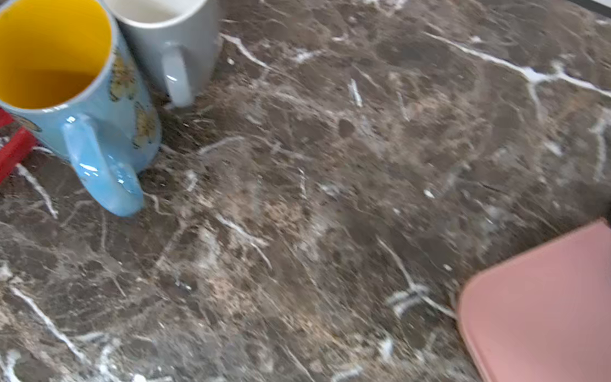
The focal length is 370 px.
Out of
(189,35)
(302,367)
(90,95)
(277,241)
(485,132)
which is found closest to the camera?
(90,95)

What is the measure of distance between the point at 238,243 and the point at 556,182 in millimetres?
268

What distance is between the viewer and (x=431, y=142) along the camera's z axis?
13.46 inches

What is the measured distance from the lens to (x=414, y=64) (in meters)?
0.36

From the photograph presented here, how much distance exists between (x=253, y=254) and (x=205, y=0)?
0.17m

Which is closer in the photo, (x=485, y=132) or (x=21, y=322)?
(x=21, y=322)

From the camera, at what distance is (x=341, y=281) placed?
294 millimetres

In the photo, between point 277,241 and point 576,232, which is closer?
point 277,241

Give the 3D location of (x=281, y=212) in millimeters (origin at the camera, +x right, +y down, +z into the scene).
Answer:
(-22, 17, 304)

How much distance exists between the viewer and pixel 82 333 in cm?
25.3

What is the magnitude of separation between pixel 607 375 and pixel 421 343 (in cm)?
12.9

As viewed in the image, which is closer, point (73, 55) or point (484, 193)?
point (73, 55)

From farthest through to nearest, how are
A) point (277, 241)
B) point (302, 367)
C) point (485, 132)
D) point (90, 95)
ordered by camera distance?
point (485, 132)
point (277, 241)
point (302, 367)
point (90, 95)

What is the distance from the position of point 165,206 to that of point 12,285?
133 mm

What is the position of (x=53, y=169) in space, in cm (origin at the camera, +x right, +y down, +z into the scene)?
(-21.9, -1.8, 28.8)

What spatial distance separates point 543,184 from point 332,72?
19.6 cm

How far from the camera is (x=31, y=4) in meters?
0.21

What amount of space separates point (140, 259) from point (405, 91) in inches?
10.57

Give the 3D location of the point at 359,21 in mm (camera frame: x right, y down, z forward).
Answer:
(48, -153, 373)

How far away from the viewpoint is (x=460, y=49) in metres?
0.38

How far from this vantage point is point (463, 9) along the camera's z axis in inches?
15.42

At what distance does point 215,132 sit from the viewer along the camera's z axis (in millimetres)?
318

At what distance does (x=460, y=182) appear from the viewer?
0.33m
